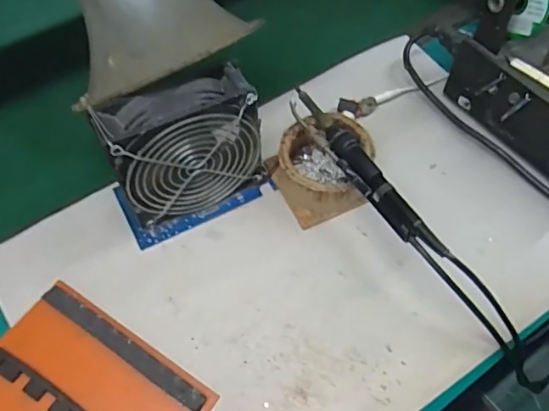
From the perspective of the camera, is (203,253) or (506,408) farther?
(506,408)

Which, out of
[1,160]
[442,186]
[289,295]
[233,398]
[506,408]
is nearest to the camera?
[233,398]

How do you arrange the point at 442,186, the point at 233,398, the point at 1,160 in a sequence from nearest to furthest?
1. the point at 233,398
2. the point at 442,186
3. the point at 1,160

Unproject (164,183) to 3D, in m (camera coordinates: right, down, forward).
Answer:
(-0.089, -0.017, 0.413)

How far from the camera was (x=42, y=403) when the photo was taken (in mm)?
375

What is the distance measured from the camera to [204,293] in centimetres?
42.8

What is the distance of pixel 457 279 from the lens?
0.372 meters

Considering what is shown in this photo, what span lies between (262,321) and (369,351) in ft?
0.299

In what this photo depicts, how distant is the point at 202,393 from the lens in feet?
1.231

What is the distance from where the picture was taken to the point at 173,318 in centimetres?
41.5

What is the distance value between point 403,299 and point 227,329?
0.492 ft

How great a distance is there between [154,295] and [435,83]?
0.360 metres

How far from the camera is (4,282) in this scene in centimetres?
42.8

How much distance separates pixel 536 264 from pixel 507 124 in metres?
0.142

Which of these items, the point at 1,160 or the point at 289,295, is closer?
the point at 289,295

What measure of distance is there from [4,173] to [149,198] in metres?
0.219

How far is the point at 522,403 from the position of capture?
62.0 centimetres

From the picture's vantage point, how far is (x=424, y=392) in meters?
0.376

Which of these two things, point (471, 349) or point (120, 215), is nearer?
point (471, 349)

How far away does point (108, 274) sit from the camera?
0.438 metres

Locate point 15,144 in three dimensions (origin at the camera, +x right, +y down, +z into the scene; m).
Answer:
(-0.279, -0.065, 0.559)

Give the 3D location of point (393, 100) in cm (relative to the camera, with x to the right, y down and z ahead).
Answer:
(12.3, -10.8, 51.9)

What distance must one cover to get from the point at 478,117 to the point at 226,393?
1.177 ft
